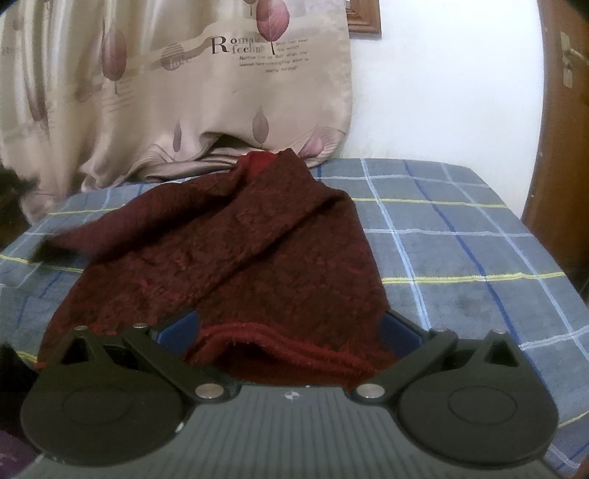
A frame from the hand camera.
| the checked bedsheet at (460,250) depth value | 13 inches |
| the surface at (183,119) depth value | 24 inches |
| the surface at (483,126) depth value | 20 inches |
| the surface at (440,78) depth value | 19 inches |
